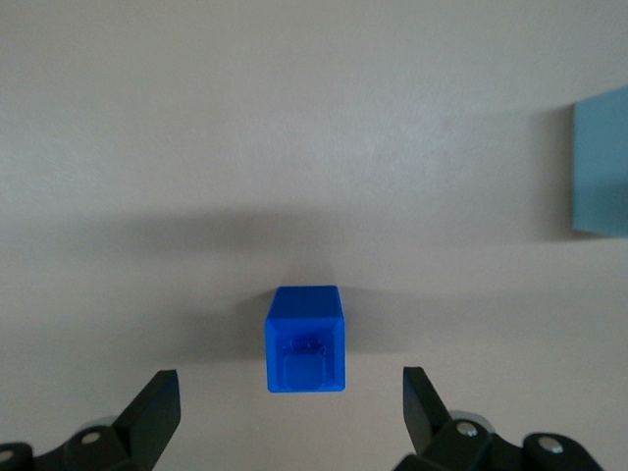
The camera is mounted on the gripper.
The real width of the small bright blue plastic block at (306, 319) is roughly 2 inches.
